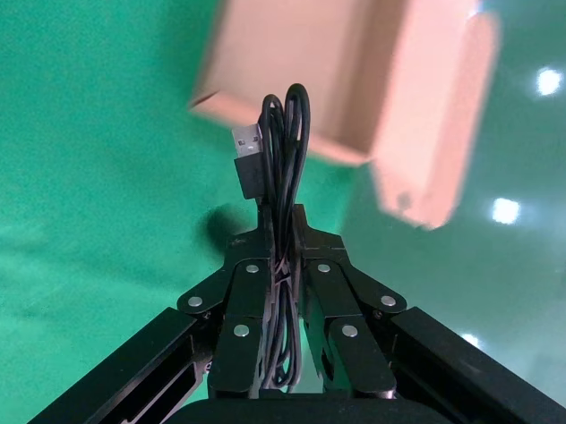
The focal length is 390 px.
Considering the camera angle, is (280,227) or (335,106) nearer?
(280,227)

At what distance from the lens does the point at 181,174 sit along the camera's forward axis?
334mm

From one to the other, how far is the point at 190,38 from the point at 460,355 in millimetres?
322

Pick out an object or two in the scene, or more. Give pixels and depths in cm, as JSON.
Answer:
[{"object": "box", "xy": [307, 69], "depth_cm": 38.7}]

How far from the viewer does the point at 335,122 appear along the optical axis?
0.409 meters

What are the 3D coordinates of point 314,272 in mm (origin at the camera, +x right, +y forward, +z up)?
(9, 114, -17)

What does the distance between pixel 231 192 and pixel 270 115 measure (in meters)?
0.218

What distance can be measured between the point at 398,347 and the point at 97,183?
275 millimetres

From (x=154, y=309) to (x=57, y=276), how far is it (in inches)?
3.26

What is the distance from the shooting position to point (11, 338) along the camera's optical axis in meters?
0.279

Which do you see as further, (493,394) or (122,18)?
(122,18)

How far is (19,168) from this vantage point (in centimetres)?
27.2

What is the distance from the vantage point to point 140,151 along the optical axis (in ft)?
1.032

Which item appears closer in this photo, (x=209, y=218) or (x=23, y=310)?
(x=23, y=310)

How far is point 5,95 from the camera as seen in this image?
264 mm

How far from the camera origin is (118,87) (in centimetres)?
30.2

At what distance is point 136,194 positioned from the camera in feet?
1.039

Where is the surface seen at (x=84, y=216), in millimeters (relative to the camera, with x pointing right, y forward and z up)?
(-157, 298, -3)
